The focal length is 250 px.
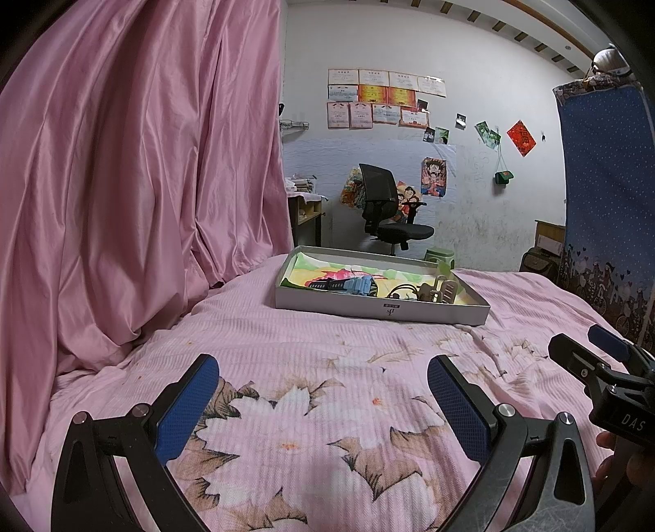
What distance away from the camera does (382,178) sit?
197.0cm

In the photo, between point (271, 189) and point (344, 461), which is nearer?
point (344, 461)

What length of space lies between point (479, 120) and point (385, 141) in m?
1.07

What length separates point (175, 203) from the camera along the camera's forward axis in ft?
1.80

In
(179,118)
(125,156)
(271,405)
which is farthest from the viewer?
(179,118)

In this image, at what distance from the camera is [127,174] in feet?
1.05

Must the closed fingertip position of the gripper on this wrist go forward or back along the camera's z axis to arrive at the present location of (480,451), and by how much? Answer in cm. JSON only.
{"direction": "back", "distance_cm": 7.7}

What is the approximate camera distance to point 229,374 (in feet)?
0.62

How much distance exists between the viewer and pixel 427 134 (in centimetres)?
190.7

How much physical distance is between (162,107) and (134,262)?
0.43 meters

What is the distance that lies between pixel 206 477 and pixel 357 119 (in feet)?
8.19

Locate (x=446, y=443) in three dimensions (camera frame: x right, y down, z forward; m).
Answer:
(0.084, 0.108, 0.131)

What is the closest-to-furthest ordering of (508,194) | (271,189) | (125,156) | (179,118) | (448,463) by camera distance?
(448,463)
(125,156)
(179,118)
(271,189)
(508,194)

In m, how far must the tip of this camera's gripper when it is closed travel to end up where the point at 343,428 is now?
0.07

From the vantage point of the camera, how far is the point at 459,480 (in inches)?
4.07

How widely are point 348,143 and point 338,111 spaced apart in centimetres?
34.9

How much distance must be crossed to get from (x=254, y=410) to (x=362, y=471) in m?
0.09

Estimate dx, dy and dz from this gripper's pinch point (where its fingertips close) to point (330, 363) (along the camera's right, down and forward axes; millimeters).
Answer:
(6, 34, 82)

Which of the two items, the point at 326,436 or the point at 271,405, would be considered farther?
the point at 271,405

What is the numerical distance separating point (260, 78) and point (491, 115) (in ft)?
7.44

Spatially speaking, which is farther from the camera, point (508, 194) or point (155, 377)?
point (508, 194)

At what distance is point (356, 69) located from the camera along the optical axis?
175.5cm

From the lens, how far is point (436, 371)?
0.10 meters

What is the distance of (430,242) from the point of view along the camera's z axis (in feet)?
7.32

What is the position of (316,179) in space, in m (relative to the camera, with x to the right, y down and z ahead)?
(-0.062, -0.905, 2.036)

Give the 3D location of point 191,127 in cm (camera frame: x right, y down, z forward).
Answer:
(-36.2, -43.4, 52.3)

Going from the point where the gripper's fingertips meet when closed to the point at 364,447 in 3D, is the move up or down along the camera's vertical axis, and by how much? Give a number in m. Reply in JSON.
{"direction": "down", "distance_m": 0.069}
